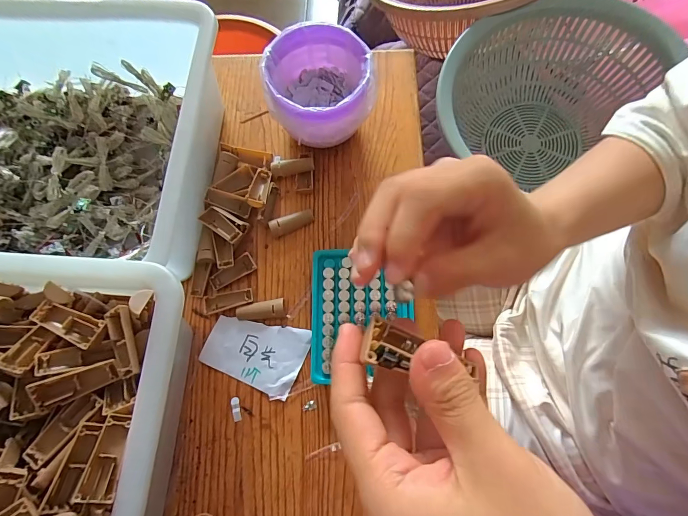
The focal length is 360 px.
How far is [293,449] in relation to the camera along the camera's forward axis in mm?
346

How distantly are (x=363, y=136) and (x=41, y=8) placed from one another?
0.35 metres

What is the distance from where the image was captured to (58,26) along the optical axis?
377 mm

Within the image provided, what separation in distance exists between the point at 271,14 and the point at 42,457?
1448 mm

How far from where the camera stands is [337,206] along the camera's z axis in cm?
41.6

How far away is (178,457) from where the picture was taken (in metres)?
0.34

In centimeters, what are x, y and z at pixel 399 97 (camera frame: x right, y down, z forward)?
(6.9, -20.0, 45.3)

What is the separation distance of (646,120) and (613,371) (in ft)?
0.67

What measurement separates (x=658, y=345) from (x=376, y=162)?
1.008ft

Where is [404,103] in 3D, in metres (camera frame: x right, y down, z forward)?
(0.074, -0.190, 0.449)

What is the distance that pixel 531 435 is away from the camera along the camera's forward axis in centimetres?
34.8

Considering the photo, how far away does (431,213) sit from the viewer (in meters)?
0.15

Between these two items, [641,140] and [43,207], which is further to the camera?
[43,207]

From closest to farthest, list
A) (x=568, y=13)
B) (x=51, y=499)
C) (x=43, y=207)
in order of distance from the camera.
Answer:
1. (x=51, y=499)
2. (x=43, y=207)
3. (x=568, y=13)

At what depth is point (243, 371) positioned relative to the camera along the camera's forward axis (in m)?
0.36

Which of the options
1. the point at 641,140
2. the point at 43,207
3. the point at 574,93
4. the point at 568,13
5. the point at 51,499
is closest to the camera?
the point at 51,499

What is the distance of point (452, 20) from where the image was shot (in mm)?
461

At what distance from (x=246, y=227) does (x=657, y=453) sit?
1.383 ft

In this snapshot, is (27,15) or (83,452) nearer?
(83,452)

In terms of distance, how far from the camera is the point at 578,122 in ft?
1.69

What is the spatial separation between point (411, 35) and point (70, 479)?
61.7 centimetres

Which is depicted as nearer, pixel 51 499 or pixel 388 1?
pixel 51 499

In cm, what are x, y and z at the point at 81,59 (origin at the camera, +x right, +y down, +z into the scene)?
(-29.8, -22.6, 41.4)
